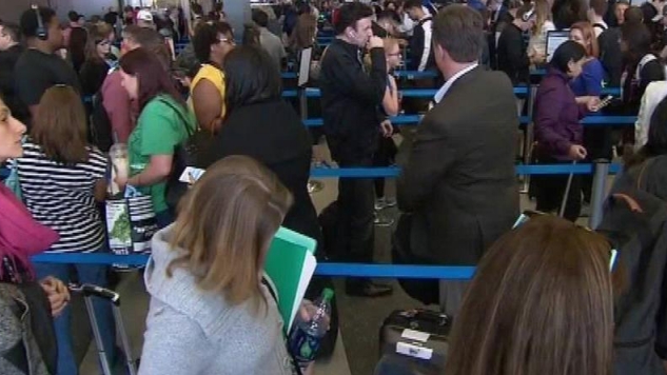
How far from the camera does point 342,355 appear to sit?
299cm

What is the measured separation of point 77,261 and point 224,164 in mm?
1455

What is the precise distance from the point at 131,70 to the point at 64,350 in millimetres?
1451

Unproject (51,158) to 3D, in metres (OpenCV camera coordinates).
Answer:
(-1.27, -0.13, 2.44)

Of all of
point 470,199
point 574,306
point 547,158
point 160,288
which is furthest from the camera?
point 547,158

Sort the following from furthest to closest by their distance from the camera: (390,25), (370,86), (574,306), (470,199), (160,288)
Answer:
(390,25), (370,86), (470,199), (160,288), (574,306)

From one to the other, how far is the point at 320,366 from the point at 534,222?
2131mm

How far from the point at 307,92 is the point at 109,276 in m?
3.02

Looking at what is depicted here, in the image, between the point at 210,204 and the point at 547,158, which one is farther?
the point at 547,158

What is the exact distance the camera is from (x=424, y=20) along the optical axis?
6279 mm

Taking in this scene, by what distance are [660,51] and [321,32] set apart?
351 inches

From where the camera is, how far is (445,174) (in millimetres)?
2170

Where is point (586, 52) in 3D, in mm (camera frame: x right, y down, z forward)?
(2077, -1113, 4241)

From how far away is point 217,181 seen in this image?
130 centimetres

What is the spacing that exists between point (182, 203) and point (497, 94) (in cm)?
137

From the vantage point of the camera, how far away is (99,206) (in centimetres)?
280

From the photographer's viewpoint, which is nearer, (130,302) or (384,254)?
(130,302)

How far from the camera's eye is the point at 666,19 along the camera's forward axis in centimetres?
561

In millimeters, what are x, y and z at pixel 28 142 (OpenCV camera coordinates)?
(-1372, -207, 2443)

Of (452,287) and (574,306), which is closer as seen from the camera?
(574,306)

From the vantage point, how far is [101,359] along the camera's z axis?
1793 millimetres

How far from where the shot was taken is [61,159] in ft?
8.00

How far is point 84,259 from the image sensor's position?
7.91ft
